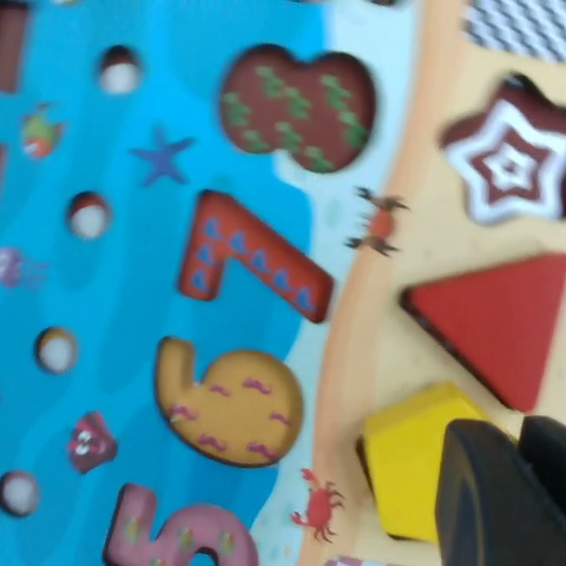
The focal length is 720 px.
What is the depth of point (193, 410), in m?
0.182
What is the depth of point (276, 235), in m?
0.177
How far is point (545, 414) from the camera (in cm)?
16.4
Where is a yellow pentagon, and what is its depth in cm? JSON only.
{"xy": [403, 436], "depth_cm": 16.5}
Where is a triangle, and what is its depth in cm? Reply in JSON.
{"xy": [492, 315], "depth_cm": 16.3}
